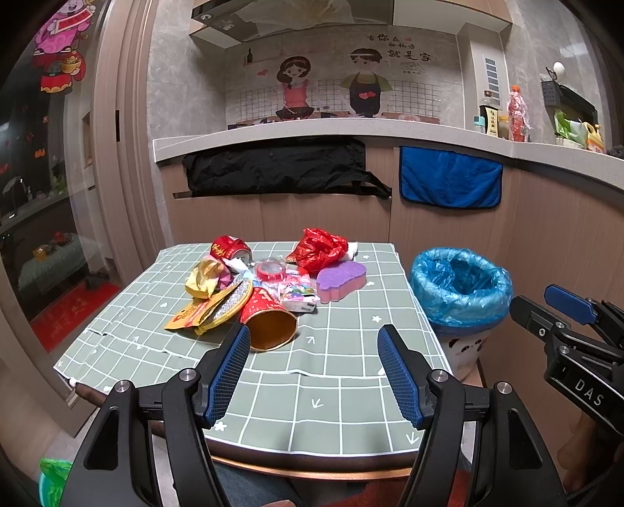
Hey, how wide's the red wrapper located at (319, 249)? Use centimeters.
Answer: 7.6cm
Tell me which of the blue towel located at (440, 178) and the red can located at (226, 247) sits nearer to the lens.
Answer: The red can sits closer.
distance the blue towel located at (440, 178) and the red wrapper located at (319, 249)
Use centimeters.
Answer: Roughly 46.3cm in a straight line.
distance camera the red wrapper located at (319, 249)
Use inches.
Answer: It's about 17.2in away.
